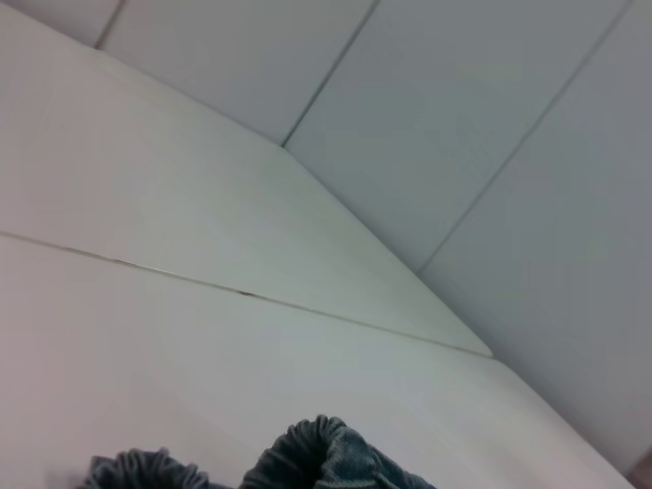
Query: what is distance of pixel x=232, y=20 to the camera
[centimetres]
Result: 99.3 centimetres.
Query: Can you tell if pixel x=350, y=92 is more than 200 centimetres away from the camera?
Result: No.
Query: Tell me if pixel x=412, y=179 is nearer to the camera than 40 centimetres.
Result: No.
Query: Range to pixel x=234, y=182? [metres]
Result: 0.741 metres.
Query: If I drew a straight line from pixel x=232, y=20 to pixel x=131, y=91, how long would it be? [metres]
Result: 0.264 metres.
